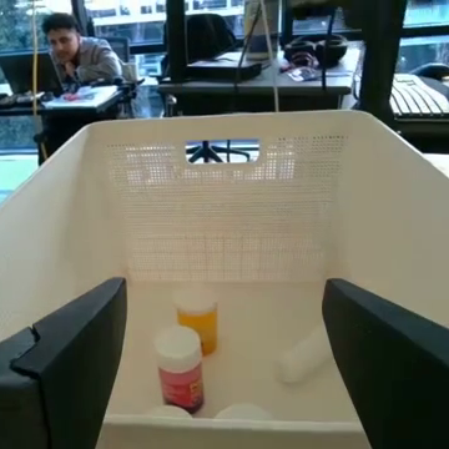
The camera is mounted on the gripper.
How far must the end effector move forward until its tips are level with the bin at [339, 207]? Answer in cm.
About 30.8 cm.
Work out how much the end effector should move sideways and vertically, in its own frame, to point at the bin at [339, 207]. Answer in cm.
Right by 16.0 cm, then down by 6.8 cm.
